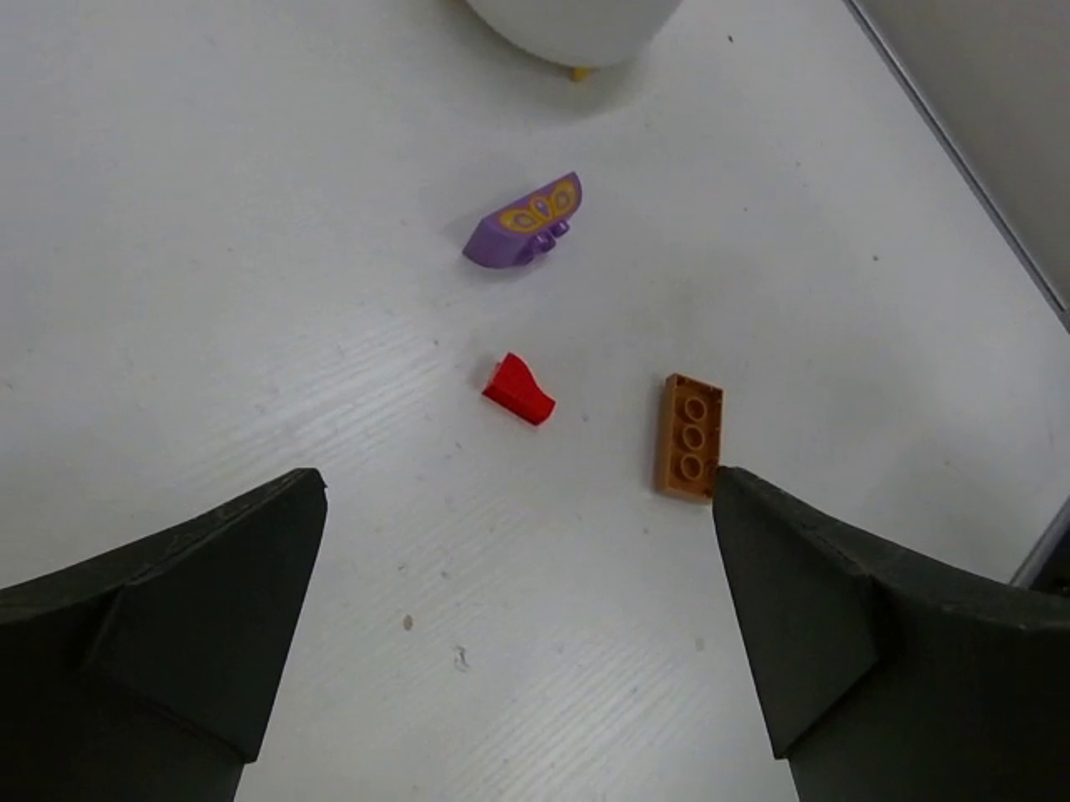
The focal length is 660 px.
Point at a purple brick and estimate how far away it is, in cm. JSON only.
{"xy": [525, 229], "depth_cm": 31.1}
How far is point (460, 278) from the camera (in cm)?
32.5
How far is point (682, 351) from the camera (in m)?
0.37
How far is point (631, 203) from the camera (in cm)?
38.5
